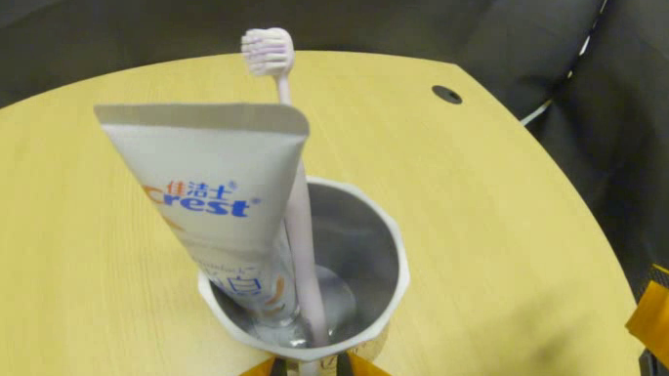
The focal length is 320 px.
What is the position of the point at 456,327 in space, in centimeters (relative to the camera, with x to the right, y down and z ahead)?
(10.6, 12.8, 22.4)

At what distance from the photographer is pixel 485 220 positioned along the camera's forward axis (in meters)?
0.314

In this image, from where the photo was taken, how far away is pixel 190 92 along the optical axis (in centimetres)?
35.6

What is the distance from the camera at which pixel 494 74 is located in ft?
1.920

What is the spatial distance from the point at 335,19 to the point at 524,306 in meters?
0.532

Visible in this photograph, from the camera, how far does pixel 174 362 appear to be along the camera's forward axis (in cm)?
15.9

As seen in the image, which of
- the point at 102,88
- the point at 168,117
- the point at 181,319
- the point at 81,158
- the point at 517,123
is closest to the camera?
the point at 168,117

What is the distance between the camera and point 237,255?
0.252 ft

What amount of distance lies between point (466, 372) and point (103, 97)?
0.550 metres

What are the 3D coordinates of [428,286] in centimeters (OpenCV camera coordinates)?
(8.1, 9.2, 24.5)

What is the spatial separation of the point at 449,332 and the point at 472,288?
0.055 meters

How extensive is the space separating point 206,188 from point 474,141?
1.392 feet

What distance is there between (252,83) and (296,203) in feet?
1.104

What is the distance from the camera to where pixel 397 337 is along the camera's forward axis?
0.209 m

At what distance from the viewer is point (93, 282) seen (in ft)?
0.606

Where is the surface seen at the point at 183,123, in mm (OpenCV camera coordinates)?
(-27, -14, 52)

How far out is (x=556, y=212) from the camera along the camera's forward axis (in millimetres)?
361

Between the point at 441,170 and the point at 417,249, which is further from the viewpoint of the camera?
the point at 441,170

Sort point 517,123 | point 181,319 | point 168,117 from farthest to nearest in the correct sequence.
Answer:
point 517,123, point 181,319, point 168,117

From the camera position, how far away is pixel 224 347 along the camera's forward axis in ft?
0.576

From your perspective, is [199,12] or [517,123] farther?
[517,123]

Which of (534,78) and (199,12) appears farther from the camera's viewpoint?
(534,78)

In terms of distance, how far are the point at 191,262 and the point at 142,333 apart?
75mm
